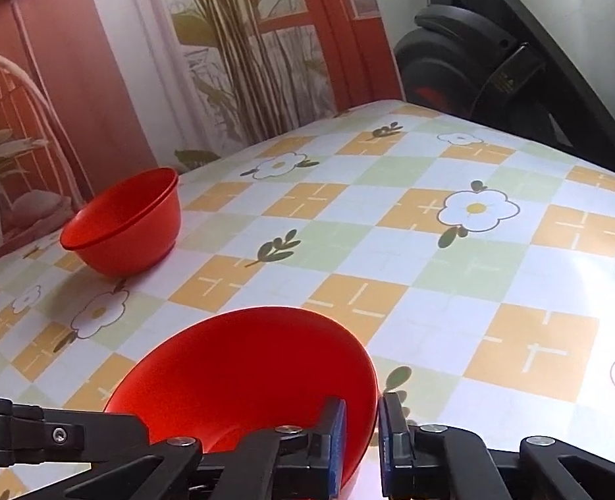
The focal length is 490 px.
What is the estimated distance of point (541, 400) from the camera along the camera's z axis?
19.3cm

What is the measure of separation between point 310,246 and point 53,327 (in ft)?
0.765

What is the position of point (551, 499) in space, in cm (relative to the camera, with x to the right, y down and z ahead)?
(3.9, 4.0, 6.5)

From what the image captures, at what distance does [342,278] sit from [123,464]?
0.238m

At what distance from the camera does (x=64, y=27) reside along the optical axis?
579 mm

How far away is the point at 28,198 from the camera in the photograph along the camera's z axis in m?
0.681

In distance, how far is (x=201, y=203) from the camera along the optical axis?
1.591ft

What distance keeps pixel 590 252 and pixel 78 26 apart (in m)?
0.672

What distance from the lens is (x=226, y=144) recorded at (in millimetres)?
736

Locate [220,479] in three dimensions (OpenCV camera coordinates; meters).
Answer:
(-0.015, 0.037, 0.074)

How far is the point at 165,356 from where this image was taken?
0.192 m

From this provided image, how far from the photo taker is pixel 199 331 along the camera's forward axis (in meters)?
0.196

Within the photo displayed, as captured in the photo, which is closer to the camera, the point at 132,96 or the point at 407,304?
the point at 407,304

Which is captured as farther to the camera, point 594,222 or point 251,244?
point 251,244

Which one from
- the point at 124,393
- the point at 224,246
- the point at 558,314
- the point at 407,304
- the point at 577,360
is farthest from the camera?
the point at 224,246

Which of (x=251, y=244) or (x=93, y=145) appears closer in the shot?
(x=251, y=244)

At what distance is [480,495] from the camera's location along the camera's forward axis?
0.214ft

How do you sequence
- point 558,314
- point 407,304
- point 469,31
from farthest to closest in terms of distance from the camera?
point 469,31
point 407,304
point 558,314

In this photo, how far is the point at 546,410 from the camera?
0.188 meters

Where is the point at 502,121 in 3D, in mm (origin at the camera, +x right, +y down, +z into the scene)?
(278, -191, 659)

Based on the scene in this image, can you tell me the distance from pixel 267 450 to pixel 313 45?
69.4 cm

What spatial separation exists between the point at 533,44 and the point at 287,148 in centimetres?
36.3

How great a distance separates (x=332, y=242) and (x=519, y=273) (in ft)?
0.444
